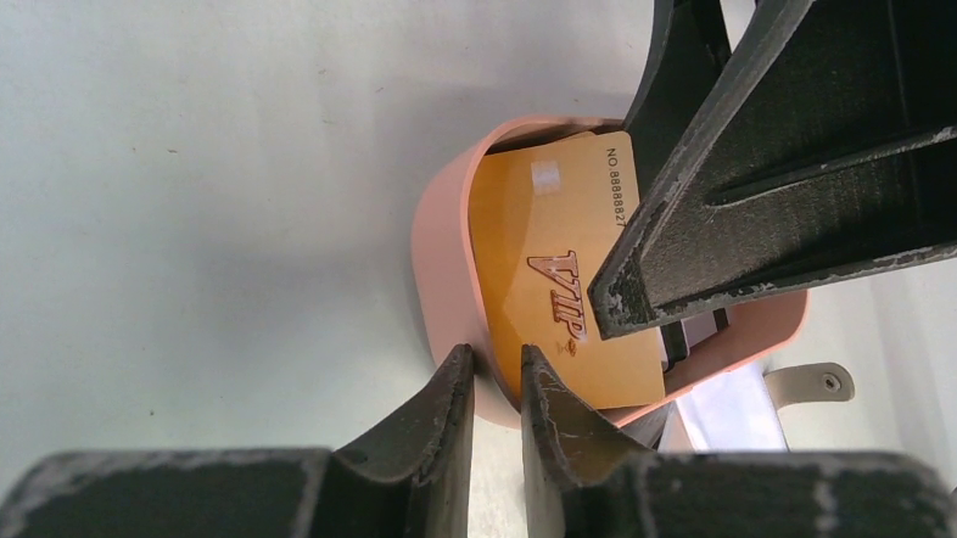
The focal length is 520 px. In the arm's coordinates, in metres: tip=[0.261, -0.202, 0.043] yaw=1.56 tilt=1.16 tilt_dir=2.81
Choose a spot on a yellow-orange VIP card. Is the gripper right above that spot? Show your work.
Yellow-orange VIP card: at (552, 201)
Where the gripper would land: (497, 356)
Gap right in the image: about 0.018 m
Gap up in the image: about 0.049 m
Image right, in the arm's axes = (cos(yaw), sin(yaw)) = (cos(1.56), sin(1.56)) = (0.011, 1.000)
Image up, in the arm's axes = (-sin(yaw), cos(yaw)) = (-1.000, 0.011)
Move = gap right * image right + gap up * image up = 0.018 * (0.011, 1.000) + 0.049 * (-1.000, 0.011) = (-0.049, 0.019) m
New position = tip + move = (0.261, -0.202) + (-0.049, 0.019) = (0.212, -0.183) m
Distance to move = sqrt((-0.049)^2 + 0.019^2) = 0.053 m
Lined up (within 0.02 m)? 0.053 >= 0.02, so no
